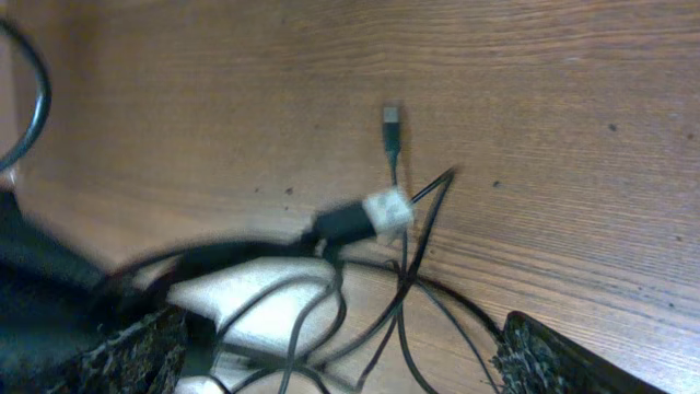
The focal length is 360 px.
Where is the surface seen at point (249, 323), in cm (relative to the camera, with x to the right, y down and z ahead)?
(-11.7, 15.3, 42.7)

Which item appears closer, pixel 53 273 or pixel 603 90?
pixel 53 273

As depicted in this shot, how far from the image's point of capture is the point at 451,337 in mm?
303

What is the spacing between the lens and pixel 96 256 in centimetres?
60.3

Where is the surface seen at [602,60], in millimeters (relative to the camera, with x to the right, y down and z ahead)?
(169, -90, 233)

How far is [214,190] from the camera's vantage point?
43.6cm

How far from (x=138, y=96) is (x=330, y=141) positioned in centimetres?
33.1

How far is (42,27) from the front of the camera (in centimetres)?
62.6

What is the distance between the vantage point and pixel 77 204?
24.43 inches

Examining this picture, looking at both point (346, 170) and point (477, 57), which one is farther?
point (346, 170)

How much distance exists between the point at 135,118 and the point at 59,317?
50.0 centimetres

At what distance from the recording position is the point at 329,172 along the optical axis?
34.8cm

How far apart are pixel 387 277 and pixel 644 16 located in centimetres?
26.2

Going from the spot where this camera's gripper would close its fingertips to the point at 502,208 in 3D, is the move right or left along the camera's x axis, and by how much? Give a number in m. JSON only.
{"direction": "right", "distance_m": 0.120}

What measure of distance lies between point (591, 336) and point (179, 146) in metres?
0.475

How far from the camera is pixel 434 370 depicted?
1.028 feet

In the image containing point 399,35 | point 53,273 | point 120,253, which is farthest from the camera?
point 120,253

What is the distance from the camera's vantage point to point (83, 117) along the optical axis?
1.907 ft

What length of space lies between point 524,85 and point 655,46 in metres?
0.074

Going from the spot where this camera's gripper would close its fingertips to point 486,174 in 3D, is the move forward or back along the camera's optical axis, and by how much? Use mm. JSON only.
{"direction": "forward", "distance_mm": 181}

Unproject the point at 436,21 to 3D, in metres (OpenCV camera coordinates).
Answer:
(0.072, -0.140, 0.283)

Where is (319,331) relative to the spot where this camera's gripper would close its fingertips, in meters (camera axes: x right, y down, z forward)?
(-0.028, 0.107, 0.280)

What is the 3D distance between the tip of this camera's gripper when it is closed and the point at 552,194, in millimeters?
221

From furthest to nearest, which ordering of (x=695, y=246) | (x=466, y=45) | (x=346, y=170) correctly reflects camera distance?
(x=346, y=170) → (x=466, y=45) → (x=695, y=246)

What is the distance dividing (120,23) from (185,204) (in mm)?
283

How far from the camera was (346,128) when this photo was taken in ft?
1.097
